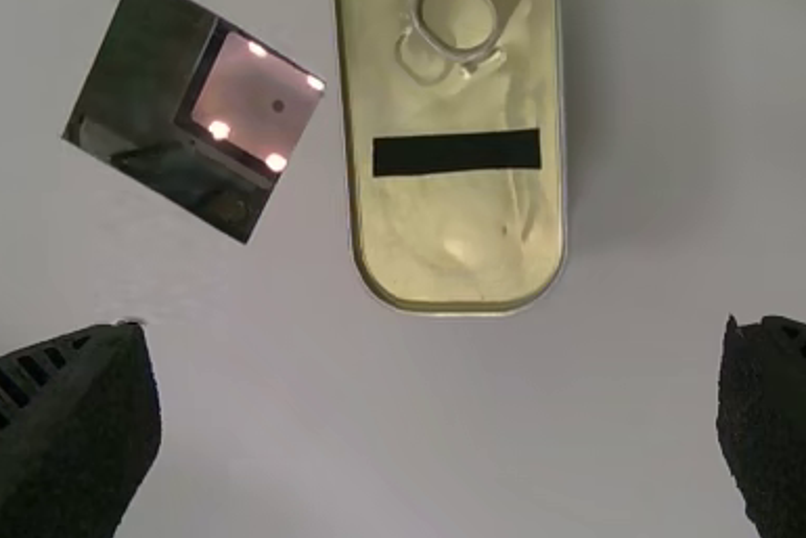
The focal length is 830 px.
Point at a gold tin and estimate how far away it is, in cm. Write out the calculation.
Position in the image: (451, 239)
Edge pixels: (345, 117), (562, 101)
Size in pixels = √((562 - 345)² + (117 - 101)²) = 218 px
True size ≈ 5.3 cm
Depth = focal length × true size / size in pixels = 830 × 5.3 / 218 = 20.2 cm
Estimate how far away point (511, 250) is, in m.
0.203
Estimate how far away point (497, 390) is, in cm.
26.6
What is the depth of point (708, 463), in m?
0.262
